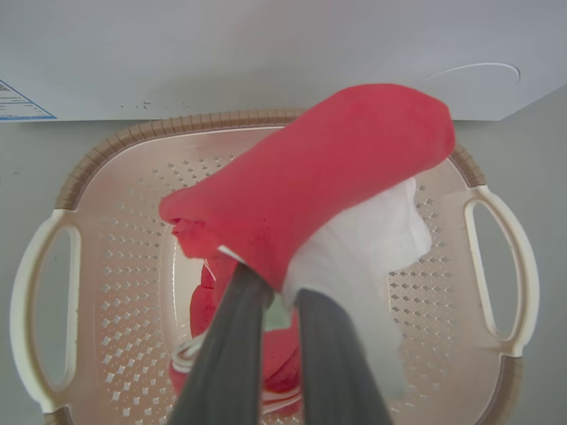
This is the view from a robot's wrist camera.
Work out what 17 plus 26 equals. 17 plus 26 equals 43.
Tell me how much more distant the spot at pixel (210, 77) is than the basket near (106, 236). Report lengths in centimeters. A rough figure will do. Format: JSON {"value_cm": 3}
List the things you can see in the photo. There is a laundry basket with handles, red and white cloth items, a dark gripper and a white surface with rounded edges behind the basket.
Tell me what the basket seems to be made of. The basket seems to be made of plastic.
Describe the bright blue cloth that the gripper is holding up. The cloth at the gripper is red and white, not bright blue.
Kindly provide the distance between the spot at pixel (466, 129) and the basket near (106, 236). Report lengths in centimeters. A rough figure will do. Format: JSON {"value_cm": 45}
What's the distance from my viewpoint to the spot at pixel (1, 59), in centimeters? A rough figure will do. Format: JSON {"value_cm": 22}
If I'm looking through this camera, how far away is the spot at pixel (466, 129), in centimeters? A rough figure will do. Format: JSON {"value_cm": 40}
